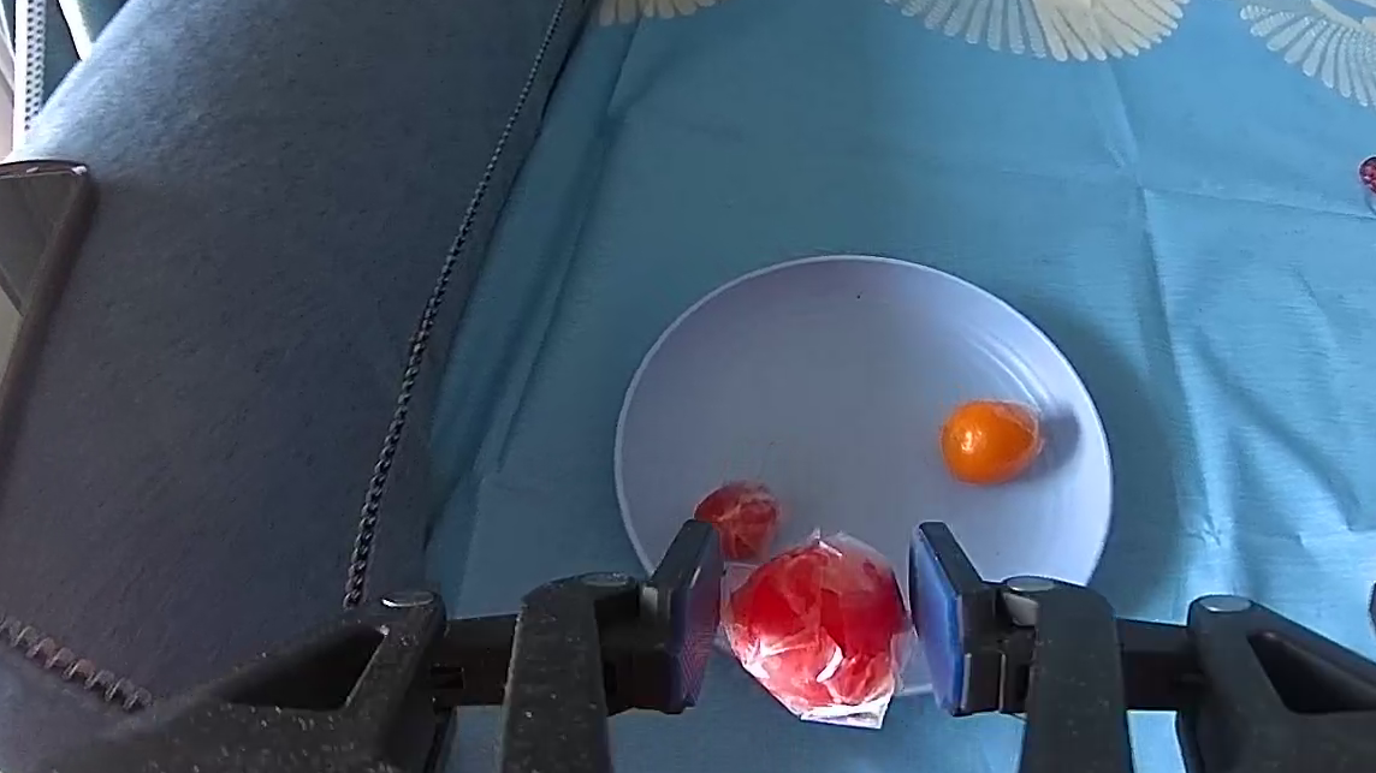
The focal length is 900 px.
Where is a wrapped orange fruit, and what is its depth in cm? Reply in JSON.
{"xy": [989, 440], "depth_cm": 34.4}
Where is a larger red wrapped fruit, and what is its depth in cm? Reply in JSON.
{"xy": [818, 630], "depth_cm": 13.0}
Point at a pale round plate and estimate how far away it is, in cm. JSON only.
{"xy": [800, 342], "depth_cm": 38.7}
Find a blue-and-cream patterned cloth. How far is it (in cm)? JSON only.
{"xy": [968, 149], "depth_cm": 48.6}
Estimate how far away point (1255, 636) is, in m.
0.086
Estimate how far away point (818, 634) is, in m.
0.130
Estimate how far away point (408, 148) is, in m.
0.333
